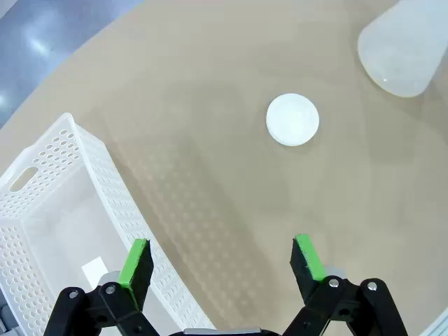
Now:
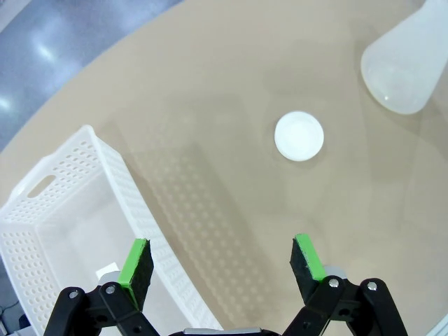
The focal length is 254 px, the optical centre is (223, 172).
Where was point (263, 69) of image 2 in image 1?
[254, 50]
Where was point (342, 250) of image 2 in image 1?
[340, 242]
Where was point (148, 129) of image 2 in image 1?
[132, 115]
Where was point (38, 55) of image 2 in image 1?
[31, 49]
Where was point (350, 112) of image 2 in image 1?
[347, 95]
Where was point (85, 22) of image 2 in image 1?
[77, 14]
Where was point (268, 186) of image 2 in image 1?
[260, 174]
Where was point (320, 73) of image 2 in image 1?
[315, 54]
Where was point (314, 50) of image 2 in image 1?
[308, 30]
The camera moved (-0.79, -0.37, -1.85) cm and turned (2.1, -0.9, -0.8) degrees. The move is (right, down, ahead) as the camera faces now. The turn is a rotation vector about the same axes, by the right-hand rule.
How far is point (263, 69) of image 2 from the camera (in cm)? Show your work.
In image 1: (254, 50)
Lens distortion: too large to triangulate
Depth ≈ 29.2 cm
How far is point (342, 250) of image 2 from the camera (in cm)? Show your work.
In image 1: (340, 242)
Lens distortion: too large to triangulate
Depth ≈ 24.9 cm
